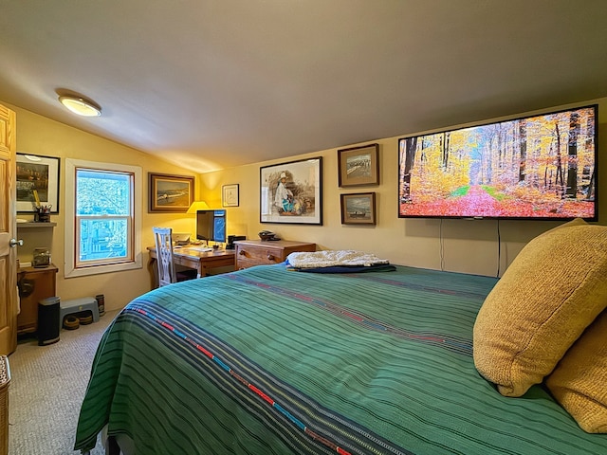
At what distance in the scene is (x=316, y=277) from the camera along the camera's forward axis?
6.11ft

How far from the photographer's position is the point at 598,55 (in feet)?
4.66

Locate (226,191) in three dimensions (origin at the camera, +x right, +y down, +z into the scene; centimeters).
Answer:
(-113, -53, 421)

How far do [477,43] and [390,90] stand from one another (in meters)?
0.57

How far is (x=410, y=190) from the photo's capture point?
2.18 meters

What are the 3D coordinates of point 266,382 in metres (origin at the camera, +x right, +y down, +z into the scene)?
(-0.10, 0.40, 0.75)

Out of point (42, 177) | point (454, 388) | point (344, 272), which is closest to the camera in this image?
point (454, 388)

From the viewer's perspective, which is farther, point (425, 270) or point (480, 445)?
point (425, 270)

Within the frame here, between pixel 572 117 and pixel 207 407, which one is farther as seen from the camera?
pixel 572 117

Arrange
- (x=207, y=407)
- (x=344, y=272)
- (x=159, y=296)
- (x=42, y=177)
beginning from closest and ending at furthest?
1. (x=207, y=407)
2. (x=159, y=296)
3. (x=344, y=272)
4. (x=42, y=177)

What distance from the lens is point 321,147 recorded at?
296 centimetres

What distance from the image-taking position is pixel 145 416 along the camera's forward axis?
3.60 feet

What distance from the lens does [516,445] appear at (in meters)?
0.50

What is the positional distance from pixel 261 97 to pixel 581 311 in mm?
2285

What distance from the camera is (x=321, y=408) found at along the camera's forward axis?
64 centimetres

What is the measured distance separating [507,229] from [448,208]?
0.42 metres

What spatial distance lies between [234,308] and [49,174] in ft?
11.2

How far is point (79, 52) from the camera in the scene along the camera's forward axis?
205 centimetres

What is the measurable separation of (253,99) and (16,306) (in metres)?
2.83

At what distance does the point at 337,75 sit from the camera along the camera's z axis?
1912 millimetres

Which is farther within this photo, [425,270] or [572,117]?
[425,270]

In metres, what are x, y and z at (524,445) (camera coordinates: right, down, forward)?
(0.39, 0.38, 0.50)

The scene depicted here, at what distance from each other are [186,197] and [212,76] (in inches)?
108
